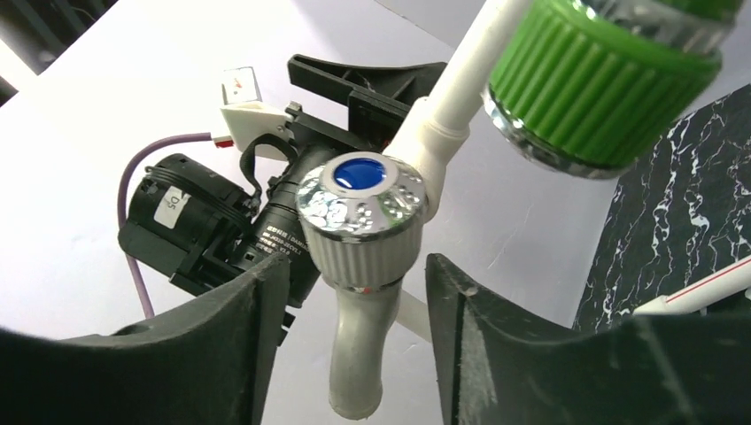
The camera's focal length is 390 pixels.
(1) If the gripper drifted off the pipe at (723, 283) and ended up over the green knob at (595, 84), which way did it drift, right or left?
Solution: Left
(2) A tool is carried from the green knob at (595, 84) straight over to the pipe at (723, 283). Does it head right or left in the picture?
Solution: Right
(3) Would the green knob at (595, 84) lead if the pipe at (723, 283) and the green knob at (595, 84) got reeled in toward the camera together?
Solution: Yes
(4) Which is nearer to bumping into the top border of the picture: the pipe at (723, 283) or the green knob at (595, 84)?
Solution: The green knob
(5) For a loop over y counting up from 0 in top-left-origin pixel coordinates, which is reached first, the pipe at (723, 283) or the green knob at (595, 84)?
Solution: The green knob
